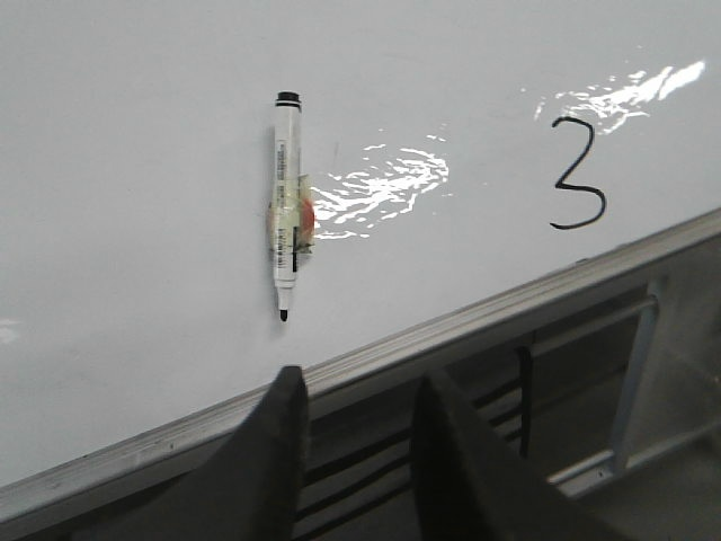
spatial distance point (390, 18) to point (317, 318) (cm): 20.0
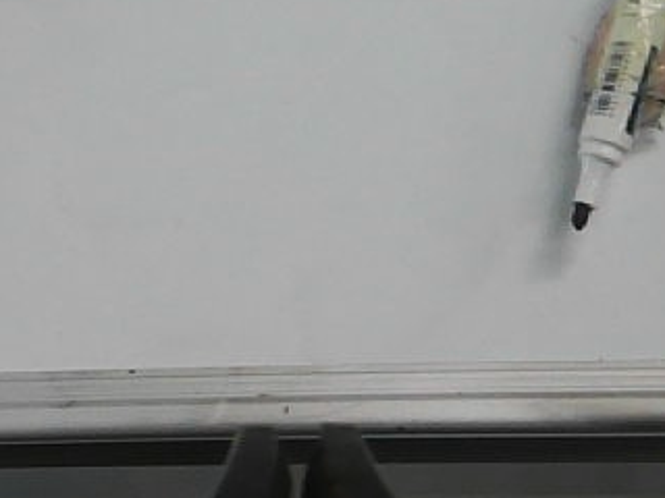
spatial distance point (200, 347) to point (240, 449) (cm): 21.6
